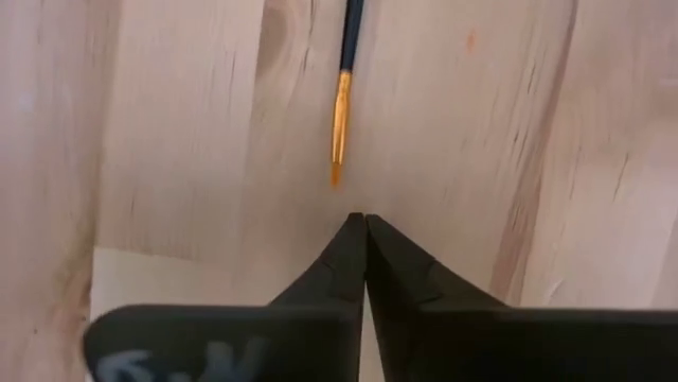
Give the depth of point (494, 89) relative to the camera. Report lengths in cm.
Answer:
Close to 10.1 centimeters.
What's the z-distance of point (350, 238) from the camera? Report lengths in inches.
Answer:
3.4 inches, roughly.
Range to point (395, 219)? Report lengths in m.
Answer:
About 0.107 meters.
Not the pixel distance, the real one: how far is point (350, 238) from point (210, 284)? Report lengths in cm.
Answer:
Looks like 5.2 centimeters.
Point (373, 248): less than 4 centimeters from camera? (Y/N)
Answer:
N
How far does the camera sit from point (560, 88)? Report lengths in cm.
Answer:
Estimated at 10.1 centimeters.
